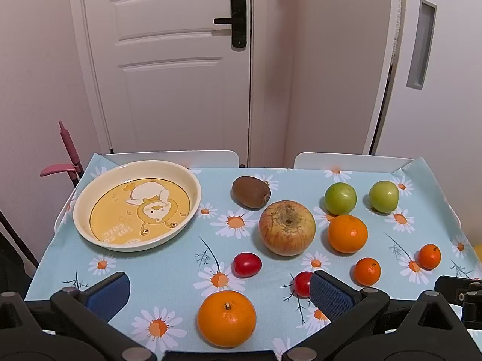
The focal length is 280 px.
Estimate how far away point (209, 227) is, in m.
0.411
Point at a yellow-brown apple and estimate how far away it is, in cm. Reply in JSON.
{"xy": [286, 225], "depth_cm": 33.5}
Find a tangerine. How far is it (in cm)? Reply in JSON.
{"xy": [368, 271], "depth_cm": 31.2}
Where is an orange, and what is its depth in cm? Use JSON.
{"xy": [226, 318], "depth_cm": 25.6}
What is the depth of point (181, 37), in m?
1.072
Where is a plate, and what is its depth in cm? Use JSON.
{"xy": [140, 203], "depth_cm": 44.3}
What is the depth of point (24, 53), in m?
0.704
